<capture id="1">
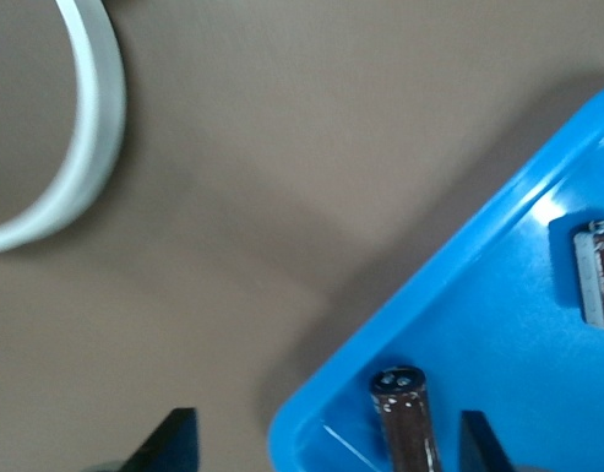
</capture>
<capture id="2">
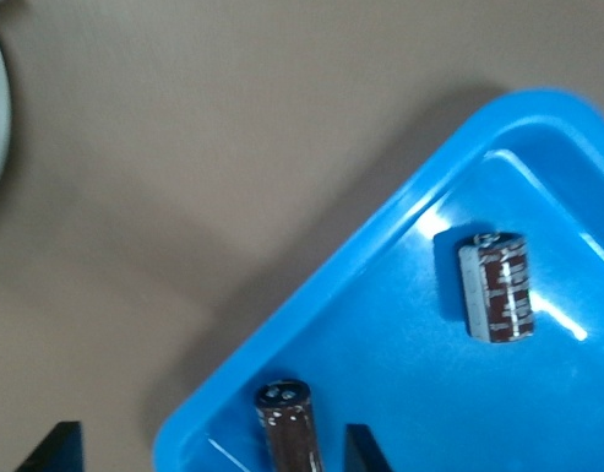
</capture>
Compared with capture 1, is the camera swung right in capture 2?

Yes.

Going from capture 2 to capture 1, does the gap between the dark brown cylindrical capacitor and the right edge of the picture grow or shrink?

Shrink.

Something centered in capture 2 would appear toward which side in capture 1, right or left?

Right.

